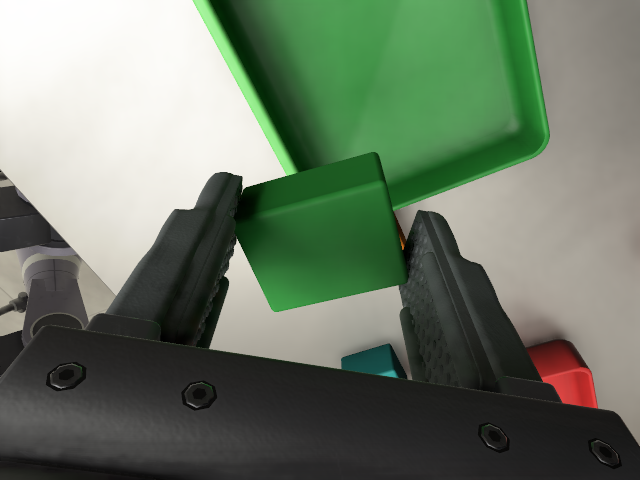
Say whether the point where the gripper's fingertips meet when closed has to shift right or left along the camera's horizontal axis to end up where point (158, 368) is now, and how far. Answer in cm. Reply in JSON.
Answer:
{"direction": "left", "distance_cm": 2.5}

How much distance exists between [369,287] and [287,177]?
4.7 centimetres

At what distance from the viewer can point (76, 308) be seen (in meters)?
0.838

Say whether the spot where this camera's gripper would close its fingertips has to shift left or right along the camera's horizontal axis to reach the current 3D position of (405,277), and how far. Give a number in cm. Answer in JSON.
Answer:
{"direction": "right", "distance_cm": 2.7}

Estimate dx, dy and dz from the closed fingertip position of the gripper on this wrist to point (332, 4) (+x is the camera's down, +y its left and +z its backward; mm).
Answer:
(-102, -4, -39)

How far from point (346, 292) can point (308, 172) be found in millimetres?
43

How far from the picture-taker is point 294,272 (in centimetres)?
14.1

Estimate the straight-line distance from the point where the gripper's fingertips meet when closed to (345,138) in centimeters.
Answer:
8.9

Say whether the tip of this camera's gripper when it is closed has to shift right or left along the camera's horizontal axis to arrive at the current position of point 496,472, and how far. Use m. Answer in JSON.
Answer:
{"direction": "right", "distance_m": 0.023}

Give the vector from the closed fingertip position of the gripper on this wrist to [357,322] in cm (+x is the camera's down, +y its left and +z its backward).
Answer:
(6.4, -2.5, -15.0)

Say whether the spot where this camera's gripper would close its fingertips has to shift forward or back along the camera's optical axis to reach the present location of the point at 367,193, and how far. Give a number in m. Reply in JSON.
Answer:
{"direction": "back", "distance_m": 0.028}

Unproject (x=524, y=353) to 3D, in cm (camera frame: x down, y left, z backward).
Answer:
(2.5, -4.6, -9.5)

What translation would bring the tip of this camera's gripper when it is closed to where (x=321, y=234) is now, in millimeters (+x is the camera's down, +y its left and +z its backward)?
(3, 1, 20)

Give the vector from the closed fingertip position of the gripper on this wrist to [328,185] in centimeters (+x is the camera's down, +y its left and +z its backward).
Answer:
(-1.2, -0.1, 2.1)

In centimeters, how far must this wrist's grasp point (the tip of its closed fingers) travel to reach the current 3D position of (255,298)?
15.4

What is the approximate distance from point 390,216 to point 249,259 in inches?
1.87

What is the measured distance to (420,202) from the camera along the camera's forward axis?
25.1 centimetres

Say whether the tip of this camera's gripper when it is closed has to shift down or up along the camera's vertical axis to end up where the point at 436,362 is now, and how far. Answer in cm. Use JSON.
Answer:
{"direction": "down", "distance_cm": 3.7}

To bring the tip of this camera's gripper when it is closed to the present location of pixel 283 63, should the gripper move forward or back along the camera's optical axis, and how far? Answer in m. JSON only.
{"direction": "forward", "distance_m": 0.053}

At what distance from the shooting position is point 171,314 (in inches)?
3.31
